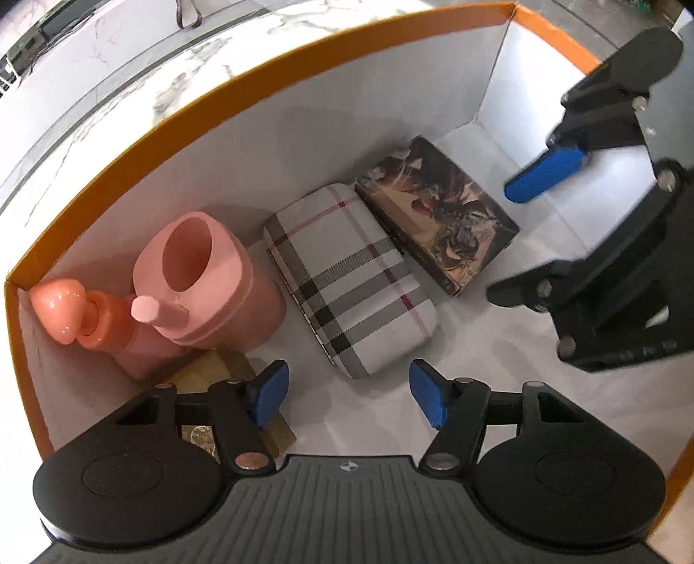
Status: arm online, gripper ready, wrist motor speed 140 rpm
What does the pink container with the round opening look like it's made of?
It looks like it's made of plastic.
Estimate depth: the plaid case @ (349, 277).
16.0 cm
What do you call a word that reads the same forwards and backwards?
A palindrome
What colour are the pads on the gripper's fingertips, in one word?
Blue
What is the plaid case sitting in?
A large open bin
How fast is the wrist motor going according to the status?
The wrist motor speed is 140 rpm.
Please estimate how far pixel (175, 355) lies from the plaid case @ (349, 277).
9.4 cm
